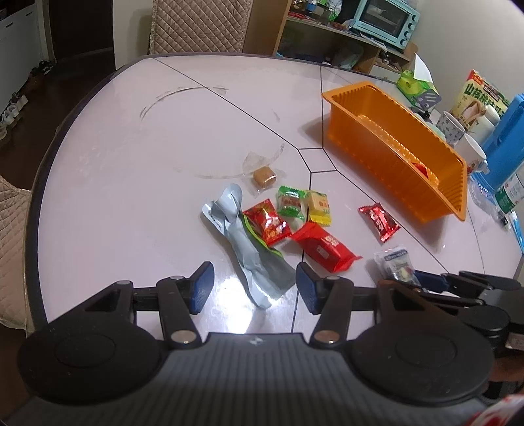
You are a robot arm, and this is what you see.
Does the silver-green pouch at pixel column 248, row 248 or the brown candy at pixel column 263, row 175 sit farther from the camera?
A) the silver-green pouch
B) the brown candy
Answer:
B)
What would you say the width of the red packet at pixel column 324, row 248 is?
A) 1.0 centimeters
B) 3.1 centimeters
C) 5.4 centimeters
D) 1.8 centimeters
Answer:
B)
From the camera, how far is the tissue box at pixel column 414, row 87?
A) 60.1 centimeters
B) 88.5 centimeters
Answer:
A)
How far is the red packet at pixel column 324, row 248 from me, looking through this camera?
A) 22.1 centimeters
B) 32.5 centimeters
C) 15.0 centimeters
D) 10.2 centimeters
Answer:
A)
